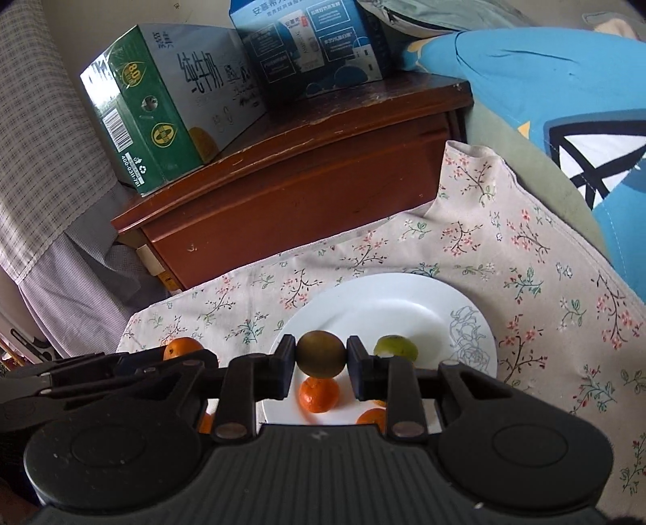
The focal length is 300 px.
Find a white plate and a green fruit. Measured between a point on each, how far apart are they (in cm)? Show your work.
White plate: at (422, 309), depth ~ 27.0 cm
Green fruit: at (321, 354), depth ~ 13.5 cm
Offset across the image ~ 9.7 cm
Depth offset = 27.0 - 13.5 = 13.5 cm
Total distance = sqrt(offset across the image**2 + depth offset**2) = sqrt(9.7**2 + 13.5**2) = 16.6 cm
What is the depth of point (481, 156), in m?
0.26
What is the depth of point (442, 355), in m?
0.23
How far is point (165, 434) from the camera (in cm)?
5.0
